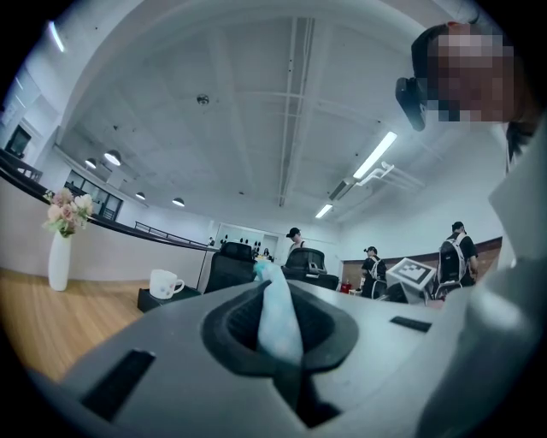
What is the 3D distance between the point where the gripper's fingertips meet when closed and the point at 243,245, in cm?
130.7

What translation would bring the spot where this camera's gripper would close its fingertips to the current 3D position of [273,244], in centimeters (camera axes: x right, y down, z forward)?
(-3.9, 103.2, 496.6)

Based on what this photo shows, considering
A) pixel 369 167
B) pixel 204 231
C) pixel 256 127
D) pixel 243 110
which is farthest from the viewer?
pixel 204 231

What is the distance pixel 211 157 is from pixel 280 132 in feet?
7.530

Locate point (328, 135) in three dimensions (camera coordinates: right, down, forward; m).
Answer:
(1.088, -1.623, 2.202)

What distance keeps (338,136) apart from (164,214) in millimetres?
6833

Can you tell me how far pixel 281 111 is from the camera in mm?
2041

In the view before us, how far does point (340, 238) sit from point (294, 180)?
326.8cm

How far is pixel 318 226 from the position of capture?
521.7 centimetres

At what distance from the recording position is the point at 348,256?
4336 millimetres

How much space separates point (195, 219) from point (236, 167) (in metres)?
2.930

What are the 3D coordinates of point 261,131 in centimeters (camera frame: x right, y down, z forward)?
(-26.5, -191.6, 256.0)

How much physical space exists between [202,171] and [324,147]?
4079mm

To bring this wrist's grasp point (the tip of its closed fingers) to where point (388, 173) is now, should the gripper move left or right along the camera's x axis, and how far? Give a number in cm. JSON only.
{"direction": "right", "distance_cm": 205.6}

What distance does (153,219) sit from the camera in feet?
14.961

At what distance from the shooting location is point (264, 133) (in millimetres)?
2606

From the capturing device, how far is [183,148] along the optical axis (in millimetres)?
3195

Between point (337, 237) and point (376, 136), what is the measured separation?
4087mm

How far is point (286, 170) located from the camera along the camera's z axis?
3494 mm

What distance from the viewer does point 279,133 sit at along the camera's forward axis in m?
2.519

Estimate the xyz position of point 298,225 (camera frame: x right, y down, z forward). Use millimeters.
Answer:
(1022, 342, 5228)

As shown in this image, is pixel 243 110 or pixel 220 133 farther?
pixel 220 133

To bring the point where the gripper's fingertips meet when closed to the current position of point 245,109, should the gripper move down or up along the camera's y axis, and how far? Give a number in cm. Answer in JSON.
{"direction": "up", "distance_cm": 220.9}

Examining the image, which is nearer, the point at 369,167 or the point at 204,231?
the point at 369,167

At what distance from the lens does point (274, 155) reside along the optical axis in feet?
10.387

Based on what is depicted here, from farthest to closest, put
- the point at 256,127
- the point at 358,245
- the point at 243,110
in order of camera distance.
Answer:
the point at 358,245 > the point at 256,127 > the point at 243,110

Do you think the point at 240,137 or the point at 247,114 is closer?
the point at 247,114
